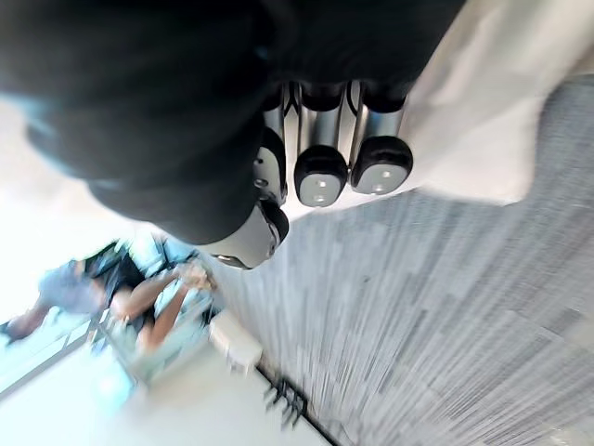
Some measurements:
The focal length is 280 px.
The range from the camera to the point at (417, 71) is 7.3 centimeters.
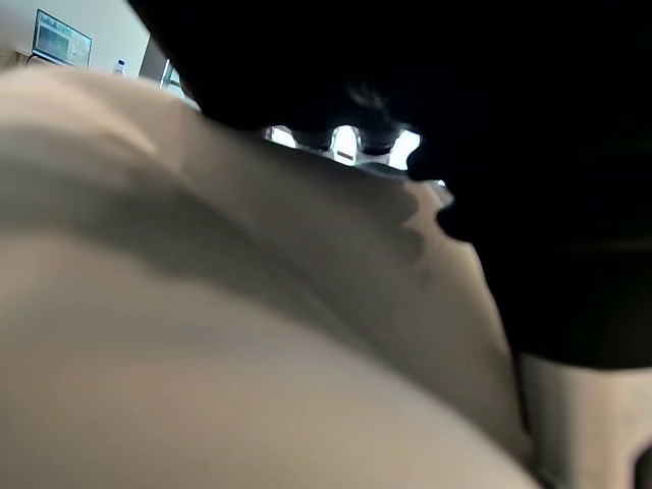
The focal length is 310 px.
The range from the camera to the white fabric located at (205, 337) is 6.2 centimeters.
